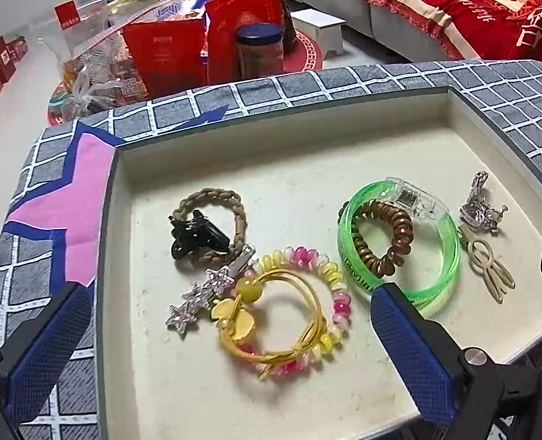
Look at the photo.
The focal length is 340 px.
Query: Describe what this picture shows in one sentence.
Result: A gripper reaches over a cream tray holding hair clips, hair ties and colourful bracelets, with red packets and a jar in the background.
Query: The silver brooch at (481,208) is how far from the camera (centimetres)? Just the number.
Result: 20.1
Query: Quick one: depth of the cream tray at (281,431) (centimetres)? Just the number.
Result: 13.6
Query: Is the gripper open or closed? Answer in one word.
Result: Open
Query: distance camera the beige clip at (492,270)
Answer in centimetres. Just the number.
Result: 17.8
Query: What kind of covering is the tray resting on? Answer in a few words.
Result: A grey checked cloth
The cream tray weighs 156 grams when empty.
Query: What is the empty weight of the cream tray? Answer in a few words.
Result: 156 grams
